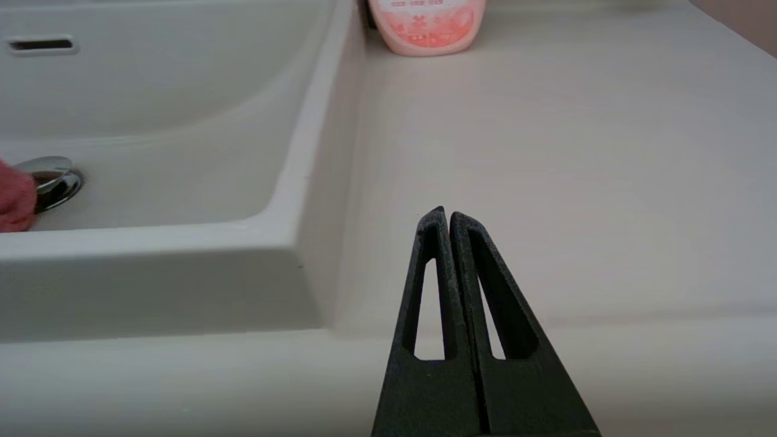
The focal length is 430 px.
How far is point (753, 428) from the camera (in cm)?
19.3
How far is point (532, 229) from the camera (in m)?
0.249
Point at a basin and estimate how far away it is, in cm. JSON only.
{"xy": [190, 94], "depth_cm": 41.8}
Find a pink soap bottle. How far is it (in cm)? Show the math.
Location: (428, 27)
Edges: (378, 28), (478, 28)
Apparent span = 478 - 378 = 100 px
Real span ≈ 9.2 cm
Distance from the camera = focal length * real span / apparent span = 430 * 9.2 / 100 = 39.6 cm
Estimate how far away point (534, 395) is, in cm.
7.1
